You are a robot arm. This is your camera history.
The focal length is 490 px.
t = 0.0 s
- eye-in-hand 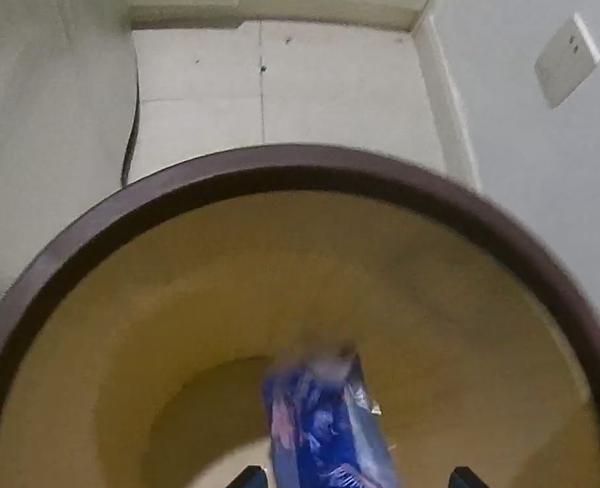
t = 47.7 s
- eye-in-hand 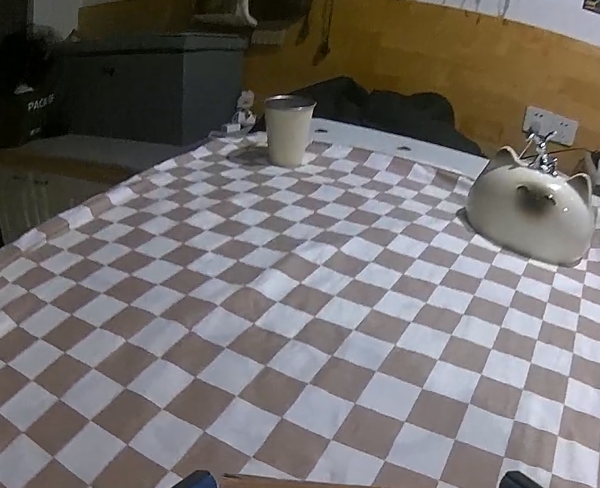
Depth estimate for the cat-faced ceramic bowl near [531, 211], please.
About 547 millimetres.

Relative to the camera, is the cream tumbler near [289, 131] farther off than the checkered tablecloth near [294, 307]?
Yep.

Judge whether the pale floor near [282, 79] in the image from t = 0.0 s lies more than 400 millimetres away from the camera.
Yep.

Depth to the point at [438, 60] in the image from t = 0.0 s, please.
About 822 millimetres.

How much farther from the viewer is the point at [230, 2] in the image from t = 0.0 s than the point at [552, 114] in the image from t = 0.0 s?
About 267 millimetres.

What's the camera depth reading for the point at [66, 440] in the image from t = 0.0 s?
About 161 millimetres.

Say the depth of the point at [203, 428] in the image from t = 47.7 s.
About 304 millimetres.

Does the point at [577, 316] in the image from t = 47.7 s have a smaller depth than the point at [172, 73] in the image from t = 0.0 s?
Yep.

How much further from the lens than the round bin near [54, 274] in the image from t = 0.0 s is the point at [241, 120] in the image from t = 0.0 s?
About 647 millimetres.

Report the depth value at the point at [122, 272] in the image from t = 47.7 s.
About 474 millimetres.

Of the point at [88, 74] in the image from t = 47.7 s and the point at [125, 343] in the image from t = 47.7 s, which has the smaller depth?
The point at [125, 343] in the image from t = 47.7 s.

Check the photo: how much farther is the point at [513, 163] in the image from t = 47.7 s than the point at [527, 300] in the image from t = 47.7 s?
About 108 millimetres.

